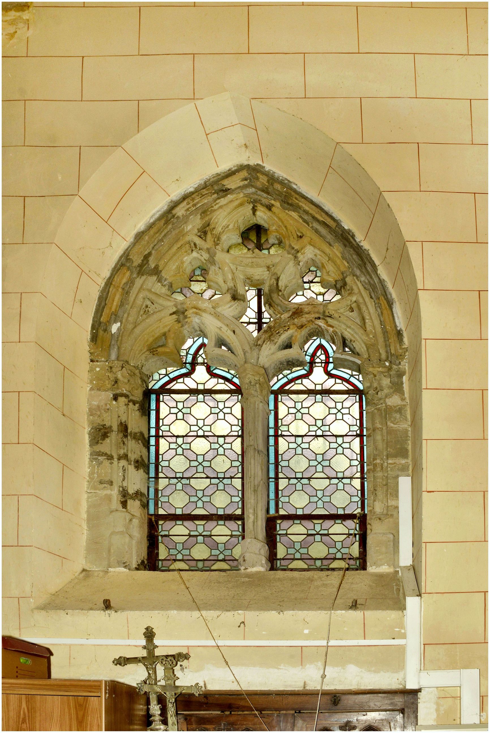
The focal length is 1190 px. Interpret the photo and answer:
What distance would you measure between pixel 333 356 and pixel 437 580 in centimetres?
150

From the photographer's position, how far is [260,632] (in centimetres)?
543

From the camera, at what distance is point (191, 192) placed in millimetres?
6504

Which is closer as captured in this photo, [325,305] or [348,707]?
[348,707]

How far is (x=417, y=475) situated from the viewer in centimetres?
568

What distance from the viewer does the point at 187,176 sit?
21.1ft

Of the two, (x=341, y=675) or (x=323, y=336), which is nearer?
(x=341, y=675)

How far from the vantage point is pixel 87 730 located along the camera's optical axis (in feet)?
14.5

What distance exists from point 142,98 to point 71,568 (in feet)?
7.85

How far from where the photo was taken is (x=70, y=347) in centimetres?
613

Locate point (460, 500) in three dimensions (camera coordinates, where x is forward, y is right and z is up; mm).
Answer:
(5457, 987, -616)

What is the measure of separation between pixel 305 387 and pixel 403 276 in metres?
0.88

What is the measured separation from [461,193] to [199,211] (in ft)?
4.90

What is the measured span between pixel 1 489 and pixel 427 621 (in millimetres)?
2065

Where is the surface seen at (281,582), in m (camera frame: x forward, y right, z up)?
(5.77, 0.18, -1.05)

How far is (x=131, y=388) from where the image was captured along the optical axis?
20.5ft

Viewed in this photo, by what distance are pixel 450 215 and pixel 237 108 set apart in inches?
48.7

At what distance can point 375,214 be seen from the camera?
6082 millimetres

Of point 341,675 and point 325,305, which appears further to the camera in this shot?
point 325,305

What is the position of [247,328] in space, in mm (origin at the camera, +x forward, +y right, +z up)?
(6547, 16, 207)

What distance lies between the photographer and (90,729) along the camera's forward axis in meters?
4.42
